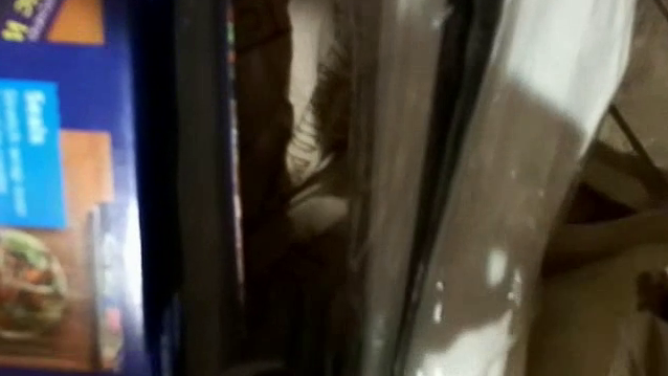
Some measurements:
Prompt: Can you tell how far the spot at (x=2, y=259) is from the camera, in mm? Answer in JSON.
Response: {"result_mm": 148}

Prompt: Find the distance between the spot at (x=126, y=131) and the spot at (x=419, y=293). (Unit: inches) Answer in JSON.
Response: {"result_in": 2.5}

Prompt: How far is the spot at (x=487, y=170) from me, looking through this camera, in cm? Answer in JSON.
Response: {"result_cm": 14.6}

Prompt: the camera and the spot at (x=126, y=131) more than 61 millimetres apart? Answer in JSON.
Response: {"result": true}

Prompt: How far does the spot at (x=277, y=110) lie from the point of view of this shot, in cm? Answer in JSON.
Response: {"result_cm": 17.3}

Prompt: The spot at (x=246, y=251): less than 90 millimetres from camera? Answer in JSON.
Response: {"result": false}

